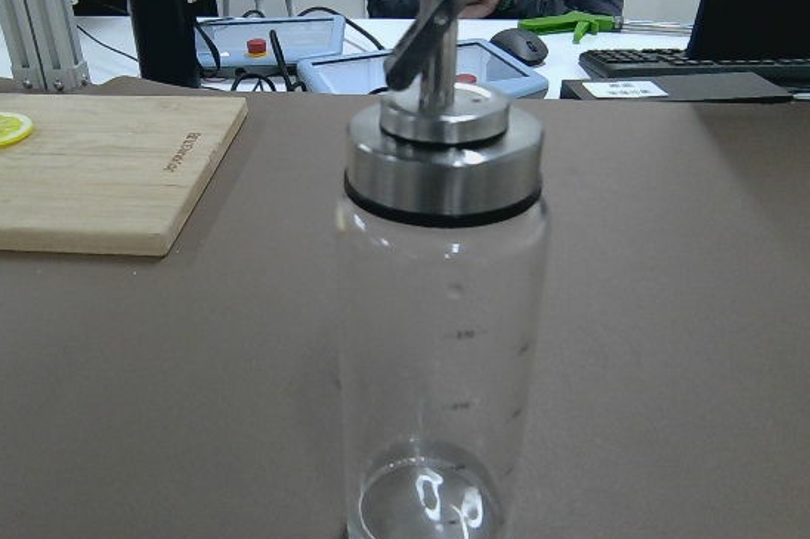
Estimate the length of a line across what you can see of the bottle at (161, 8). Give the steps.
Physical size ≈ 7.1 cm
Edge pixels: (128, 11), (190, 7)
Size in pixels = √((190 - 128)² + (11 - 7)²) = 62 px
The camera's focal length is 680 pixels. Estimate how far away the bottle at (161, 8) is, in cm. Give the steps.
Depth = focal length · physical size / size in pixels = 680 · 7.1 / 62 = 77.9 cm
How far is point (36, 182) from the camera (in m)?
0.483
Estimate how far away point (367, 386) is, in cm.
19.7
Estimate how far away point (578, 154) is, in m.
0.538
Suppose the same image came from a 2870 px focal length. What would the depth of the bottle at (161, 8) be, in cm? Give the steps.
Depth = focal length · physical size / size in pixels = 2870 · 7.1 / 62 = 328.7 cm
